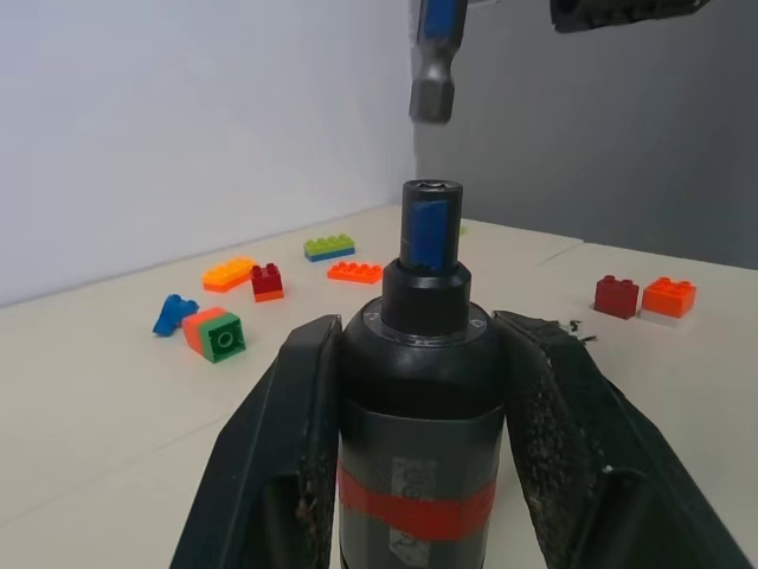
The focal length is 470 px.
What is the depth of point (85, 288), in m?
0.586
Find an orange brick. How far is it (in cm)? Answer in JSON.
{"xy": [667, 296], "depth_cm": 40.1}
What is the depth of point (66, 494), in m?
0.263
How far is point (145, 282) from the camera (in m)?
0.587
